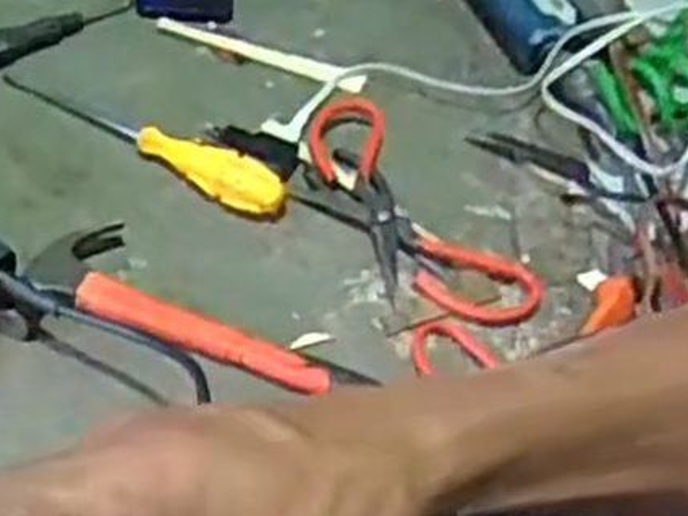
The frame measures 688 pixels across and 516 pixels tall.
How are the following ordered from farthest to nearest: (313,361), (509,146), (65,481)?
(509,146) > (313,361) > (65,481)

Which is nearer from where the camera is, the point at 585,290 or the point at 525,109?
the point at 585,290

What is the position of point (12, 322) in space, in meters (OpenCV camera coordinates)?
(-0.193, 0.038, 0.673)

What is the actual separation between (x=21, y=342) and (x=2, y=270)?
4.6 centimetres

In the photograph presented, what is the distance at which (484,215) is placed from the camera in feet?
2.742

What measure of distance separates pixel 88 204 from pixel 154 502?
50.0cm

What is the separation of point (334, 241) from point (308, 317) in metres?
0.065

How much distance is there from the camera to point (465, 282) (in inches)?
31.01

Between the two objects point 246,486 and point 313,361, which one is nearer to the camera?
point 246,486

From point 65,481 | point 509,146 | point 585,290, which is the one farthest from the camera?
point 509,146

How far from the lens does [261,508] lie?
0.970 feet

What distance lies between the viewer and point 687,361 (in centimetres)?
37.1

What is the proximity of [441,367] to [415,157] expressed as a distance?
6.92 inches

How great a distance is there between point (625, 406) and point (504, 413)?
39mm

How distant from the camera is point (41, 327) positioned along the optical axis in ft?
2.231

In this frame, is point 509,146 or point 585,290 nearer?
point 585,290

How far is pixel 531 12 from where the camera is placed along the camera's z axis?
1.001 m

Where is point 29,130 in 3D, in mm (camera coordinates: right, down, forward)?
(-213, -88, 789)

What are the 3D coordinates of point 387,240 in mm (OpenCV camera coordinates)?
(27, -12, 789)

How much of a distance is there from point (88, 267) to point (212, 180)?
0.363ft

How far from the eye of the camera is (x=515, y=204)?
852 millimetres

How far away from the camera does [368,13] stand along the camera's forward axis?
961 mm

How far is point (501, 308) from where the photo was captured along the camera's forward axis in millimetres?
780
